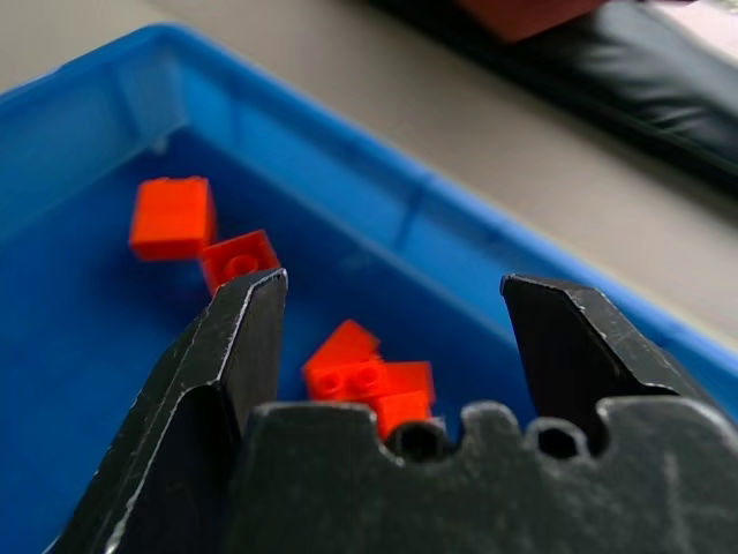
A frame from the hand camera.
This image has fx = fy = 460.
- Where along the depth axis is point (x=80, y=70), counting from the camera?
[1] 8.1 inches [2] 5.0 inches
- 1
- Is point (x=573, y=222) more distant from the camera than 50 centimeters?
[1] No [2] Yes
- 1
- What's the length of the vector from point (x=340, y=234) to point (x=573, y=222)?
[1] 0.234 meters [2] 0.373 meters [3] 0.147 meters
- 3
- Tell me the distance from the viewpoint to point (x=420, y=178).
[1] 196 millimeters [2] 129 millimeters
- 1
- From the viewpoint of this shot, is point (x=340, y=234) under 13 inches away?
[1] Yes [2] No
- 1
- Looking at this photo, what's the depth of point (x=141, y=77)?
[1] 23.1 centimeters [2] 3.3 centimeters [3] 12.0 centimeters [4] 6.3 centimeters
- 1
